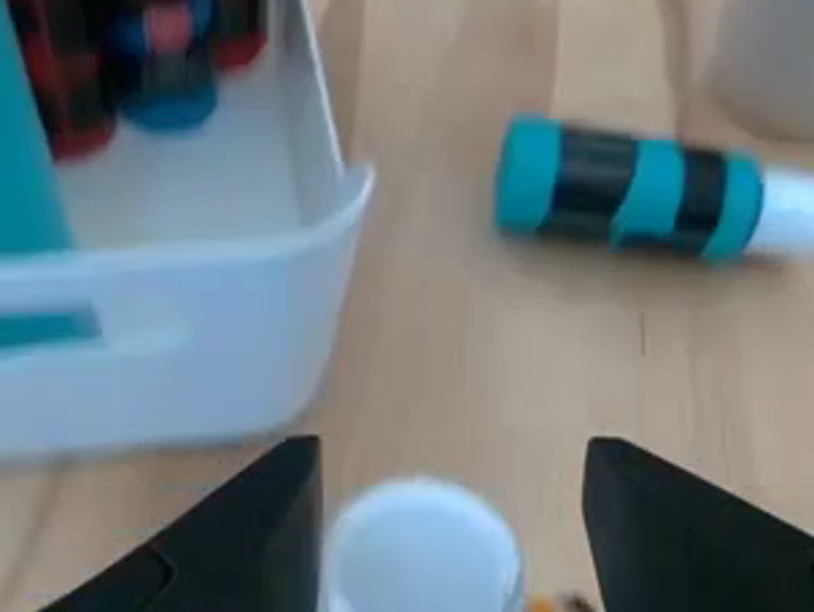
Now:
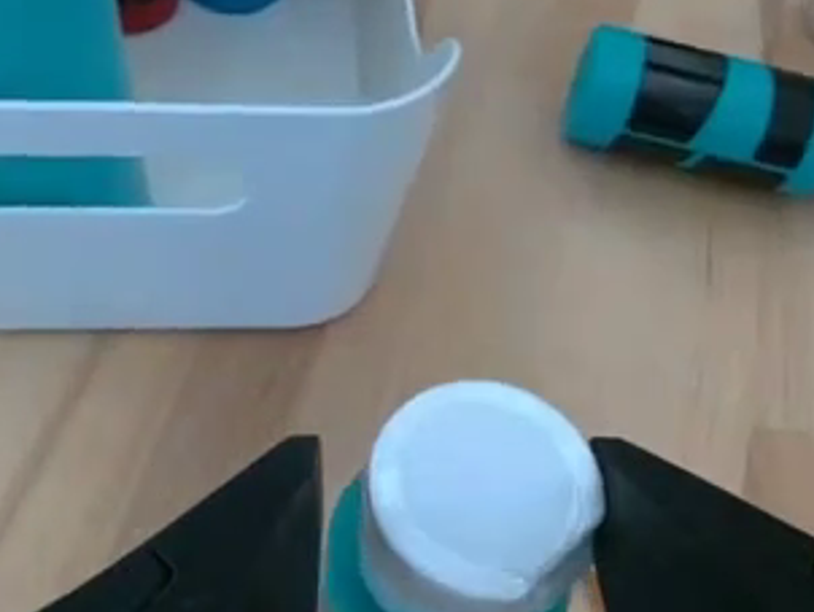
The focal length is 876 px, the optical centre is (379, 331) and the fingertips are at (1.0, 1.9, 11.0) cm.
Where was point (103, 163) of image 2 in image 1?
[47, 309]
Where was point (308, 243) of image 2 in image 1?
[250, 361]
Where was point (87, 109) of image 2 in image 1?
[27, 264]
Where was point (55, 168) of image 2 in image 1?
[1, 315]
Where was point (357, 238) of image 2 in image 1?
[296, 351]
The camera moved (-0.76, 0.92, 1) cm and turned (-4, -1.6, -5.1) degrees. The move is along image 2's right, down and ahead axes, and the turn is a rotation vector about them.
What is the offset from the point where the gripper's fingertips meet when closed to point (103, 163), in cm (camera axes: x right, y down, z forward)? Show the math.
Match in image 1: (47, 309)
Lens distortion: small
Without the rotation = (47, 309) rotated by (4, 1.6, 5.1) degrees = (79, 220)
Parallax in y = 220 − 163 = 57 px
Pixels from centre = 220 − 331 = -111 px
Depth = (focal length × move down − pixels from centre × move ahead) ÷ parallax = (876 × 0.92 − (-111) × 1) ÷ 57 = (805.92 − (-111)) ÷ 57 = 916.92 ÷ 57 = 16.1 cm
Right of the camera = (x − centre x) × depth ÷ focal length = (103 − 379) × 16.1 ÷ 876 = -5.1 cm
Down from the camera = (y − centre y) × depth ÷ focal length = (163 − 331) × 16.1 ÷ 876 = -3.1 cm
From the fingertips = (right, down, depth) − fingertips = (-5.1, -3.1, 16.1) − (1.0, 1.9, 11.0) = (-6.1, -5.0, 5.1) cm
If I closed now, would that point be between the fingertips? no
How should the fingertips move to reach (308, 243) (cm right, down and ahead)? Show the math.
Match in image 1: (250, 361)
Lens distortion: small
Without the rotation = (250, 361) rotated by (4, 1.6, 5.1) degrees = (275, 289)
Parallax in y = 289 − 243 = 46 px
Pixels from centre = 289 − 331 = -42 px
Depth = (focal length × move down − pixels from centre × move ahead) ÷ parallax = (876 × 0.92 − (-42) × 1) ÷ 46 = (805.92 − (-42)) ÷ 46 = 847.92 ÷ 46 = 18.4 cm
Right of the camera = (x − centre x) × depth ÷ focal length = (308 − 379) × 18.4 ÷ 876 = -1.5 cm
Down from the camera = (y − centre y) × depth ÷ focal length = (243 − 331) × 18.4 ÷ 876 = -1.8 cm
From the fingertips = (right, down, depth) − fingertips = (-1.5, -1.8, 18.4) − (1.0, 1.9, 11.0) = (-2.5, -3.7, 7.4) cm
If I closed now, would that point be between the fingertips? no
